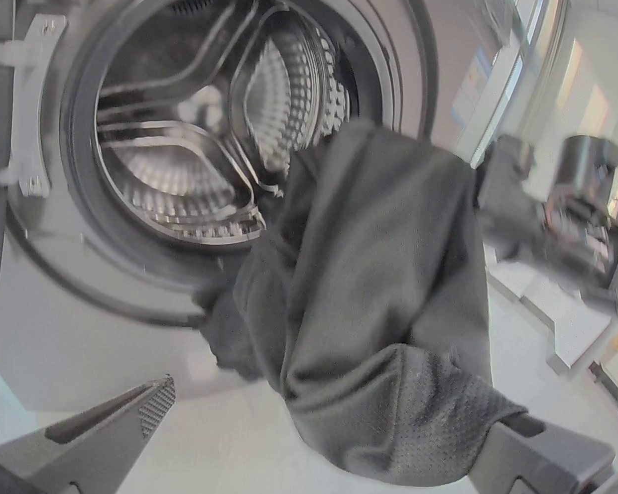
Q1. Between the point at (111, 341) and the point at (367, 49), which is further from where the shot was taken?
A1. The point at (111, 341).

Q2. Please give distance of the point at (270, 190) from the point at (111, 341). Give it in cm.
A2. About 45.0 centimetres.

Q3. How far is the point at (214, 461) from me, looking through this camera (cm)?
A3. About 33.7 centimetres.

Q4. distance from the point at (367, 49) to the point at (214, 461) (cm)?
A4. About 60.1 centimetres.

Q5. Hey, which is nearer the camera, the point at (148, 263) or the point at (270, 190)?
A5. The point at (148, 263).

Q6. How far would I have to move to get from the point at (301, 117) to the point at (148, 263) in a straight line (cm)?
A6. About 45.7 centimetres.

